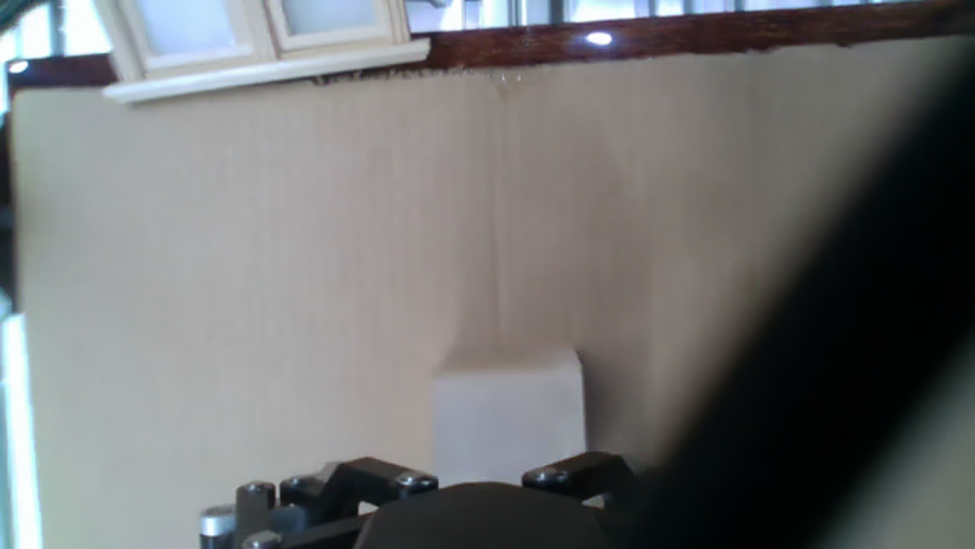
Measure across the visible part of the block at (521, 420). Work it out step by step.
True size ≈ 5.8 cm
Opposite edges: (431, 438), (583, 408)
Size in pixels = √((583 − 431)² + (438 − 408)²) = 155 px
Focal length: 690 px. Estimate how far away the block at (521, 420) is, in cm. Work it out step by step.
Depth = focal length × true size ÷ size in pixels = 690 × 5.8 ÷ 155 = 25.8 cm
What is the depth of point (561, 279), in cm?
31.5
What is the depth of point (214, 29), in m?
0.310
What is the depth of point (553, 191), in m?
0.313
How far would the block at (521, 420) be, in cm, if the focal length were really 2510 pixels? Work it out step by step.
Depth = focal length × true size ÷ size in pixels = 2510 × 5.8 ÷ 155 = 93.9 cm
